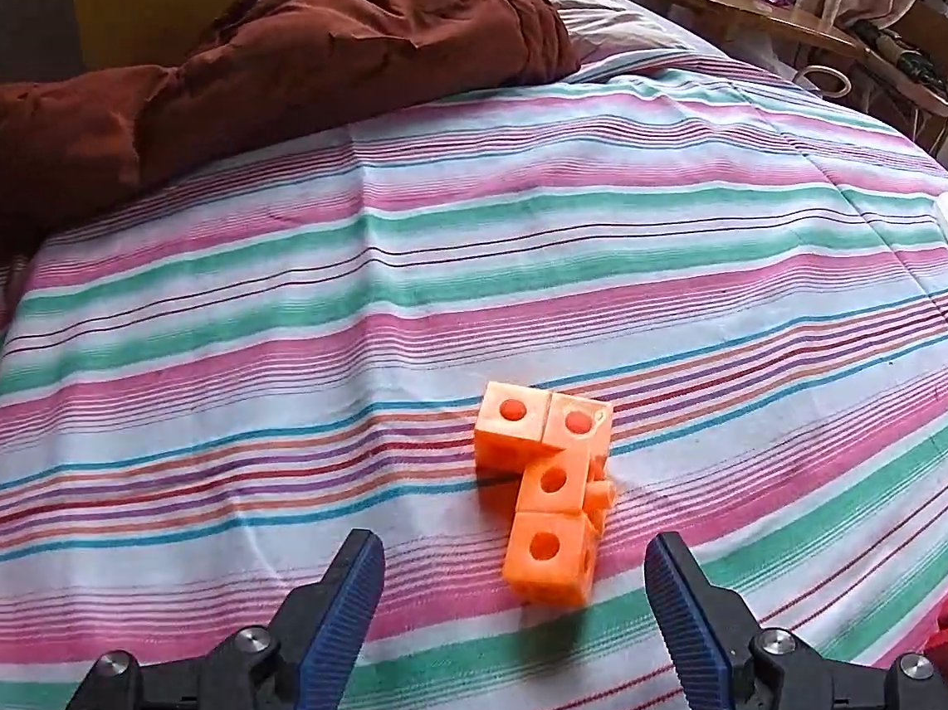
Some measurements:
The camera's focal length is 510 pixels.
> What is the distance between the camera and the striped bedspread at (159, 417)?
Roughly 15.0 cm
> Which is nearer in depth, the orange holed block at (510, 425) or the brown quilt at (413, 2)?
The orange holed block
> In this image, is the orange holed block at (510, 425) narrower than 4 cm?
Yep
